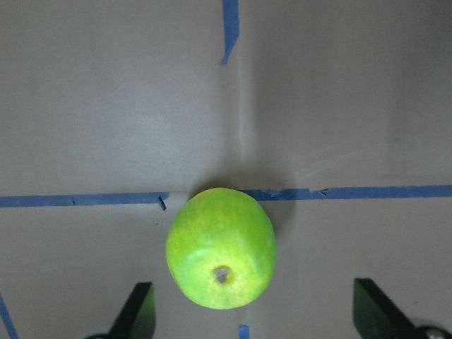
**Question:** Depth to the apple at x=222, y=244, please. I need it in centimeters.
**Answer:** The depth of the apple at x=222, y=244 is 20.0 centimeters.

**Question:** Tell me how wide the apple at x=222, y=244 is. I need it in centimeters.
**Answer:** The true width of the apple at x=222, y=244 is 7.1 centimeters.

